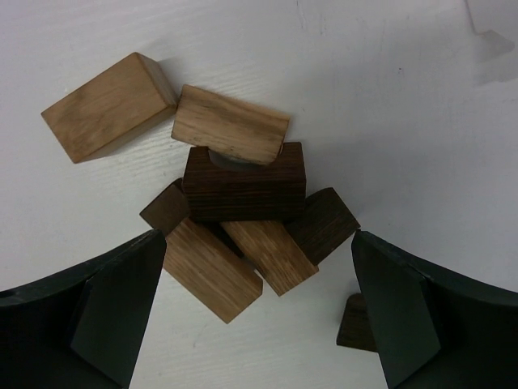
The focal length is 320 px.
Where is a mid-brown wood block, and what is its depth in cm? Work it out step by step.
Location: (130, 97)
Edges: (60, 142), (164, 76)
Size in the image = sqrt((164 - 60)**2 + (142 - 76)**2) = 123 px
Physical size ~ 6.3 cm
Depth = focal length * physical size / size in the image = 320 * 6.3 / 123 = 16.4 cm
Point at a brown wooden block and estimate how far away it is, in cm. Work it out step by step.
Location: (326, 223)
Edges: (297, 244), (344, 203)
Size in the image = sqrt((344 - 297)**2 + (244 - 203)**2) = 62 px
Physical size ~ 3.4 cm
Depth = focal length * physical size / size in the image = 320 * 3.4 / 62 = 17.5 cm
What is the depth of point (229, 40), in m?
0.17
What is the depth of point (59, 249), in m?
0.21
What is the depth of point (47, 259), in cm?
20.8
